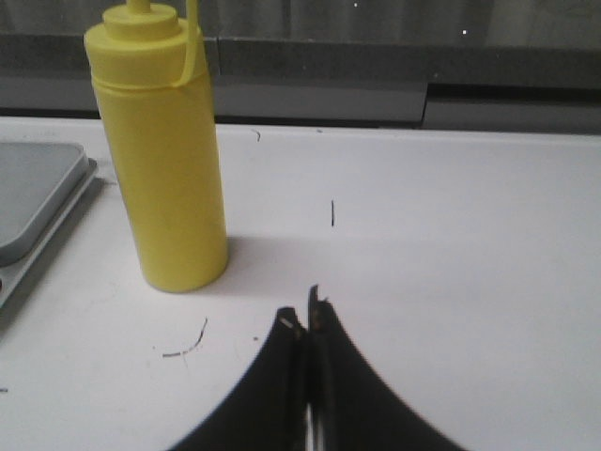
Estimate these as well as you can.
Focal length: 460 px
Of the bottle located at (164, 155) and the surface at (297, 53), which has the smaller depth? Answer in a sentence.
Between the bottle located at (164, 155) and the surface at (297, 53), the one closer to the camera is the bottle located at (164, 155).
I need to know which is nearer the camera, the surface at (404, 117) or the surface at (33, 193). Answer in a sentence.
Between the surface at (404, 117) and the surface at (33, 193), the one more in the foreground is the surface at (33, 193).
Where along the depth axis is the surface at (53, 278), counting from the camera (cm)? No need to be exact. Answer in a sentence.
From where the picture was taken, the surface at (53, 278) is about 33 cm away.
As seen in the photo, which lies farther from the camera: the surface at (497, 224) or the surface at (510, 299)? Answer in a sentence.
As for the surface at (497, 224) and the surface at (510, 299), the farther away is the surface at (497, 224).
Camera distance of the surface at (223, 109) (cm)? No need to be exact. Answer in a sentence.
The camera is separated from the surface at (223, 109) by 53 cm.
